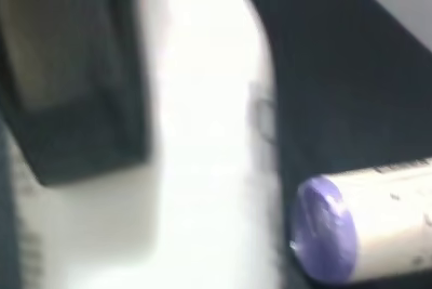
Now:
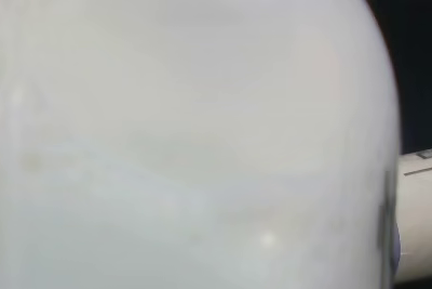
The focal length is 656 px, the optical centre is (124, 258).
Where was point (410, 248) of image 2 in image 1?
[367, 247]
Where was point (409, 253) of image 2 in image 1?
[367, 252]
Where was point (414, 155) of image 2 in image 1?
[375, 172]
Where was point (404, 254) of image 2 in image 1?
[362, 255]
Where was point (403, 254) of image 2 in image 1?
[361, 255]
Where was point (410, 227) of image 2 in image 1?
[368, 232]
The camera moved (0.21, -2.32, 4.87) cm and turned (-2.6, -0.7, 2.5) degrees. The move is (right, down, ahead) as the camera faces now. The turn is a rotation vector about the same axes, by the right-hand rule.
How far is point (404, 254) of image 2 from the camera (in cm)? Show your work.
In image 1: (362, 255)
Lens distortion: small
With the camera's turn undone = (362, 255) rotated by (2.6, 0.7, -2.5) degrees = (370, 215)
Parallax in y = 215 - 254 = -39 px
Pixels from centre = 215 - 258 = -43 px
Depth = (focal length * move down - pixels from centre * move ahead) / parallax = (656 * (-2.32) - (-43) * 4.87) / (-39) = (-1521.92 - (-209.41)) / (-39) = -1312.51 / (-39) = 33.7 cm
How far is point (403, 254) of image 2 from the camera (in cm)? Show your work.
In image 1: (361, 255)
Lens distortion: small
With the camera's turn undone = (361, 255) rotated by (2.6, 0.7, -2.5) degrees = (369, 215)
Parallax in y = 215 - 254 = -39 px
Pixels from centre = 215 - 258 = -43 px
Depth = (focal length * move down - pixels from centre * move ahead) / parallax = (656 * (-2.32) - (-43) * 4.87) / (-39) = (-1521.92 - (-209.41)) / (-39) = -1312.51 / (-39) = 33.7 cm
